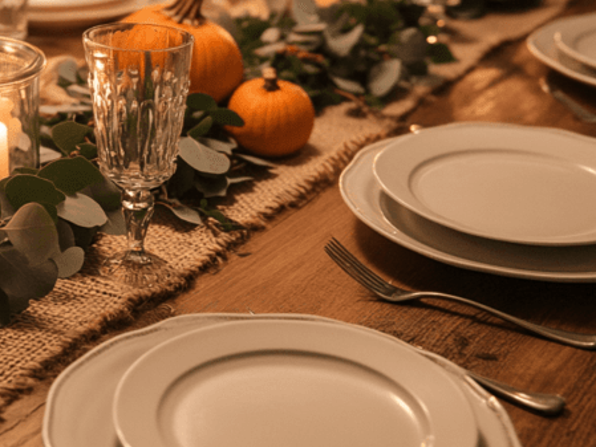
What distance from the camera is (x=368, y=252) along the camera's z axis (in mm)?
946

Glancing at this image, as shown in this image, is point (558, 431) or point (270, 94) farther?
point (270, 94)

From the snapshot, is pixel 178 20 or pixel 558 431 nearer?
pixel 558 431

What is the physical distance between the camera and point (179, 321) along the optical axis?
0.76 meters

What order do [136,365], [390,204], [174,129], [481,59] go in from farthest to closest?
1. [481,59]
2. [390,204]
3. [174,129]
4. [136,365]

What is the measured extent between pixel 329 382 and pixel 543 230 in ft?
1.16

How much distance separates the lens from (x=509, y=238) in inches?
35.4

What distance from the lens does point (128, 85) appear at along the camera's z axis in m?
0.79

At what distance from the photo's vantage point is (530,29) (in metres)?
1.62

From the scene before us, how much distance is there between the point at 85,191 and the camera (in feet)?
2.90

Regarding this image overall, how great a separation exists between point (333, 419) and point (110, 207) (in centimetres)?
33

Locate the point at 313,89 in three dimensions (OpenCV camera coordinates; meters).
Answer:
(0.02, -0.17, 1.26)

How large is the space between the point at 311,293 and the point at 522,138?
1.26ft

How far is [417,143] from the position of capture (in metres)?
1.08

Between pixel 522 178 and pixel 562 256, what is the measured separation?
16cm

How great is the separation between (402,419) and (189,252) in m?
0.30

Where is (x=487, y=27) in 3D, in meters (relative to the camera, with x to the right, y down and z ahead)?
(0.29, -0.31, 1.62)

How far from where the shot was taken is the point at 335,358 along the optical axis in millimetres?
713

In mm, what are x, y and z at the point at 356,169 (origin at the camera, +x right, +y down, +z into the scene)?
(57, -55, 1029)

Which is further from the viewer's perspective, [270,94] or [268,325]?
[270,94]

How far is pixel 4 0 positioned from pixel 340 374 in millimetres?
750

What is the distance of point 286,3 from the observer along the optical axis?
1474 mm

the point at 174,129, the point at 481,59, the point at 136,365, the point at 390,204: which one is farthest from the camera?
the point at 481,59
